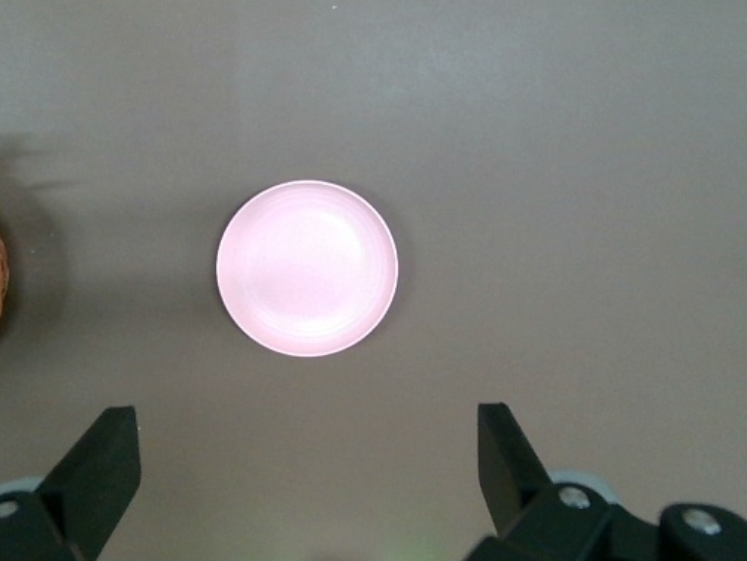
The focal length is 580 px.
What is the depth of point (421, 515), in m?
0.700
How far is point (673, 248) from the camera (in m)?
0.663
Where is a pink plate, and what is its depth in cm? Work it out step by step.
Pixel: (307, 269)
Edge pixels: (216, 268), (397, 268)
Apparent size = 397 - 216 = 181 px
Actual size ≈ 19.7 cm
Depth = focal length × actual size / apparent size = 580 × 19.7 / 181 = 63.1 cm
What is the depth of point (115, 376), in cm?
66.1
